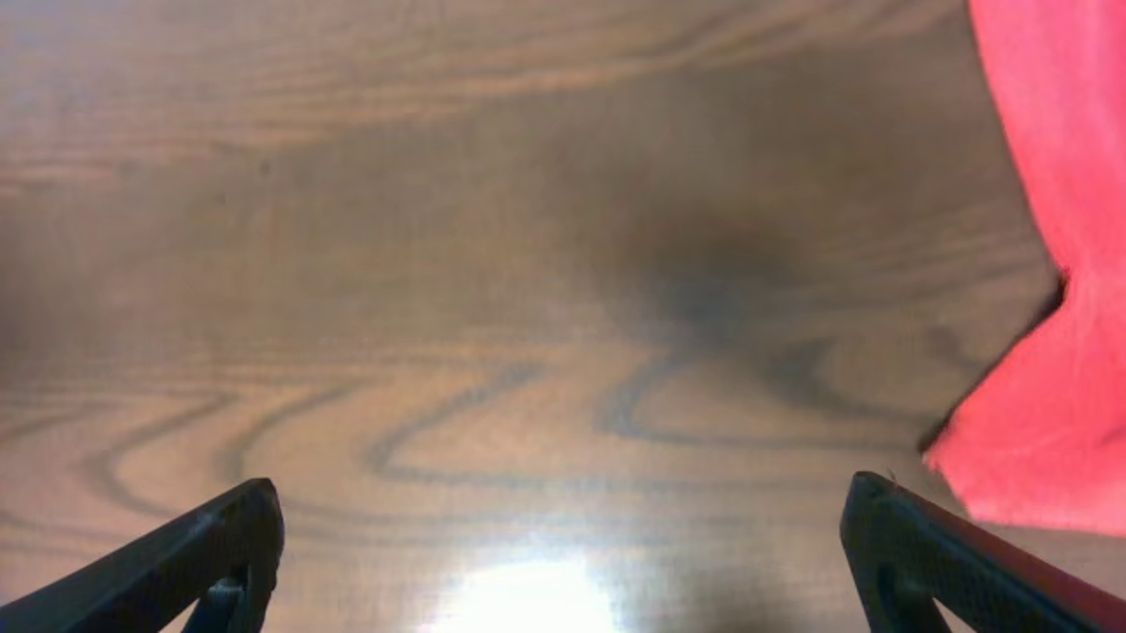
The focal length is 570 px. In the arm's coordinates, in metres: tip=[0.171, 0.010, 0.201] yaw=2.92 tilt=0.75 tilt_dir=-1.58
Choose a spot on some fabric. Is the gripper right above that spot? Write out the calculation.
Fabric: pixel (1026, 454)
Going straight down, the gripper lands at: (639, 501)
Gap right in the image ≈ 0.177 m
Gap up in the image ≈ 0.021 m
Image right, in the arm's axes = (cos(yaw), sin(yaw)) = (cos(2.92), sin(2.92)) = (-0.976, 0.220)
Image up, in the arm's axes = (-sin(yaw), cos(yaw)) = (-0.220, -0.976)
Move = gap right × image right + gap up × image up = 0.177 × (-0.976, 0.220) + 0.021 × (-0.220, -0.976) = (-0.177, 0.018) m
Goal = tip + move = (0.171, 0.010) + (-0.177, 0.018) = (-0.006, 0.028) m
Distance to move = √((-0.177)² + 0.018²) = 0.178 m
Lined up (within 0.02 m)? 0.178 ≥ 0.02, so no
